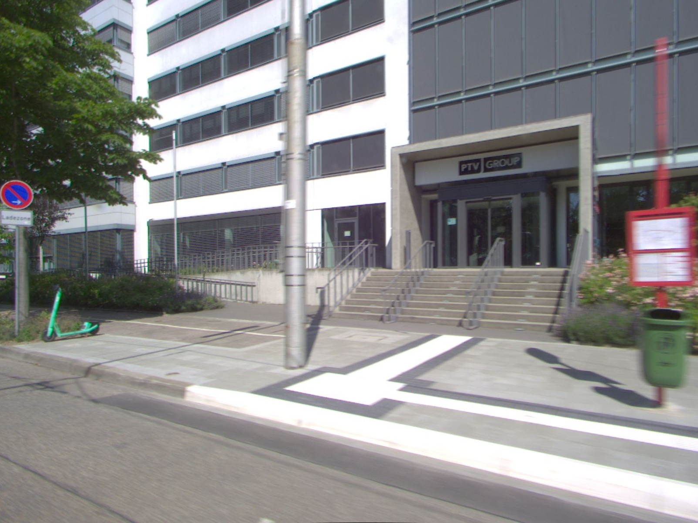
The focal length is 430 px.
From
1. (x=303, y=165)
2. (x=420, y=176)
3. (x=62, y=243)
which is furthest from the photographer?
(x=62, y=243)

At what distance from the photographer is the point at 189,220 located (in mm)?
25830

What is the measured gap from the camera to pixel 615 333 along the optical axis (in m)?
7.04

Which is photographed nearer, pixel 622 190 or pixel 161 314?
pixel 161 314

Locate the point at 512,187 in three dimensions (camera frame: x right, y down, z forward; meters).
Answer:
(5.50, -2.38, 14.23)

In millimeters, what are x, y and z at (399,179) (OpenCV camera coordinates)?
(1817, -2843, 15388)

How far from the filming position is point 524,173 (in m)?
14.6

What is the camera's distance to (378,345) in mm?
7855

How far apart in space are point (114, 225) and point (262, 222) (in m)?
11.3

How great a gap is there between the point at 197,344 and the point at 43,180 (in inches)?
242

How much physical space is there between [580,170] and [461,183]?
16.0 ft

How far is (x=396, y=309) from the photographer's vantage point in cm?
1117

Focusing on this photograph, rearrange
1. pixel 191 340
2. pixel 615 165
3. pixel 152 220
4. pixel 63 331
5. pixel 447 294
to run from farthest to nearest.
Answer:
1. pixel 152 220
2. pixel 615 165
3. pixel 447 294
4. pixel 63 331
5. pixel 191 340

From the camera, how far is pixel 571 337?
7560mm

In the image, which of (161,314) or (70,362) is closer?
(70,362)

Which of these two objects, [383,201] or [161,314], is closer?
[161,314]

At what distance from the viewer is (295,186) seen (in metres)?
6.26

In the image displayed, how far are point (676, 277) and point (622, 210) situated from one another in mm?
16574

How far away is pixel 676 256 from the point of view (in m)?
4.09

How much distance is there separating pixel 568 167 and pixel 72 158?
570 inches

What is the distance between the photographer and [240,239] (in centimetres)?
2355

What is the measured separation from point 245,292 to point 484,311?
1044cm

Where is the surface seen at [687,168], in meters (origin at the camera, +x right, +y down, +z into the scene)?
(10.15, -2.69, 12.56)
